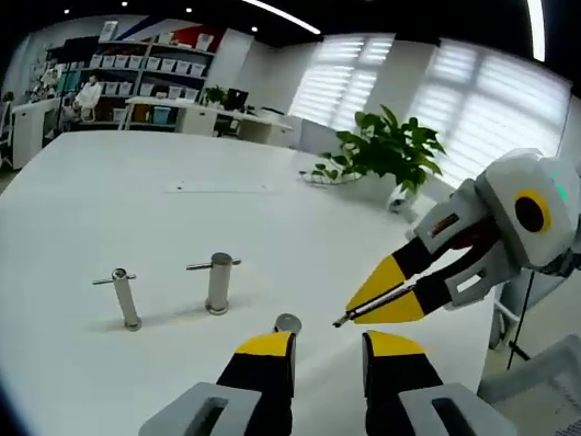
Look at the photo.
Prompt: What's the depth of the spot at (493,165) in this frame?
a) 0.056 m b) 0.018 m c) 0.032 m d) 0.098 m
Response: d)

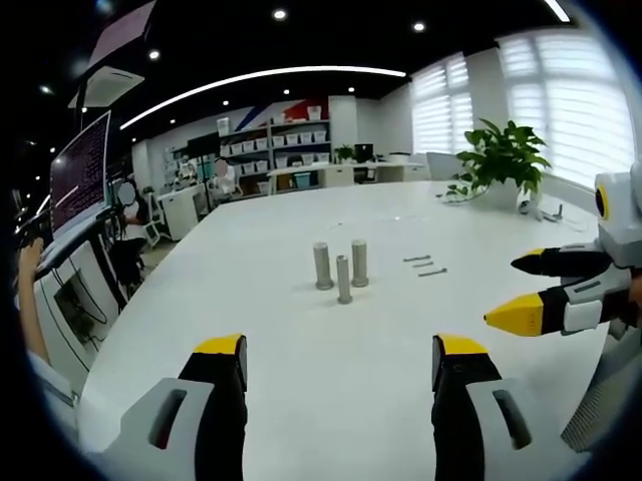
Prompt: What's the depth of the spot at (306,148) in this frame?
a) 8.802 m b) 4.726 m
Response: b)

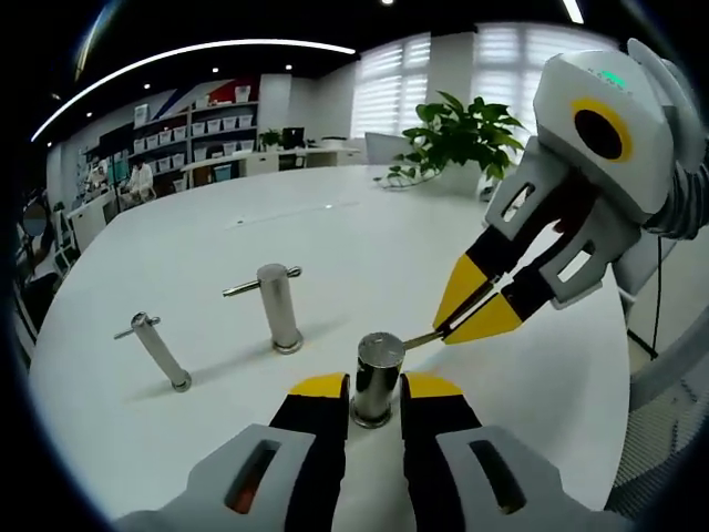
Prompt: What's the depth of the spot at (203,339) in this frame?
a) 0.154 m b) 0.254 m
Response: a)

